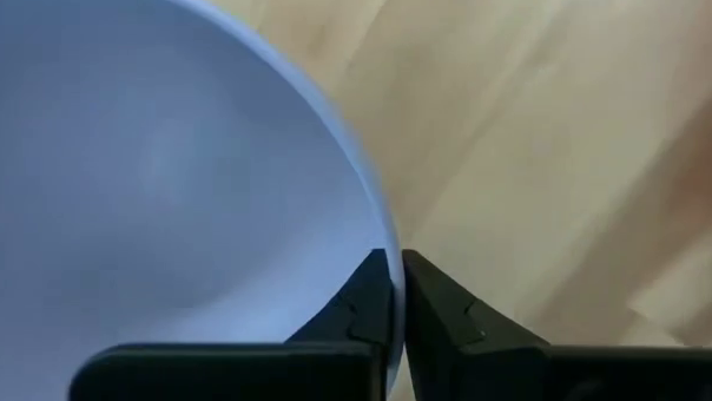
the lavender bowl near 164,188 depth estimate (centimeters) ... 11.4
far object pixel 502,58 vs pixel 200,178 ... pixel 502,58
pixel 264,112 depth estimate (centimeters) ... 9.7
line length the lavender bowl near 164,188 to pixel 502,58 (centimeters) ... 13.6
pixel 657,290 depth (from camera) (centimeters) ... 17.4
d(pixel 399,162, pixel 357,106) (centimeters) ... 3.1
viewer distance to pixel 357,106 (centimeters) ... 17.3
